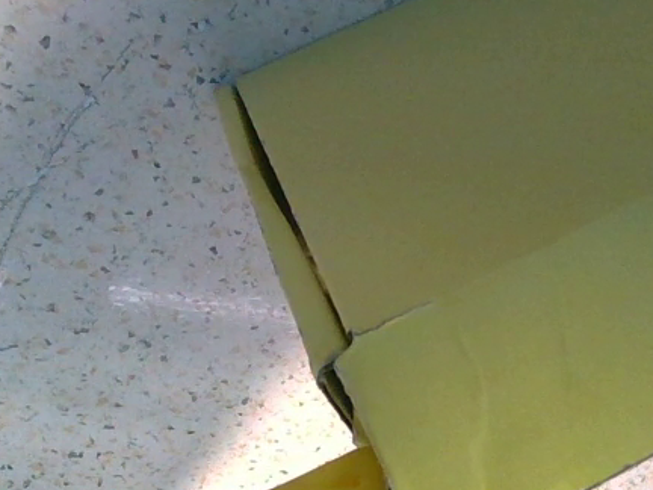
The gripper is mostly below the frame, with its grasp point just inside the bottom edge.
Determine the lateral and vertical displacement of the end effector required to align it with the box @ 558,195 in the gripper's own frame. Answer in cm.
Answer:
2.7 centimetres right, then 4.0 centimetres up
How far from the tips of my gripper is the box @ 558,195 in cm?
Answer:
5.4 centimetres
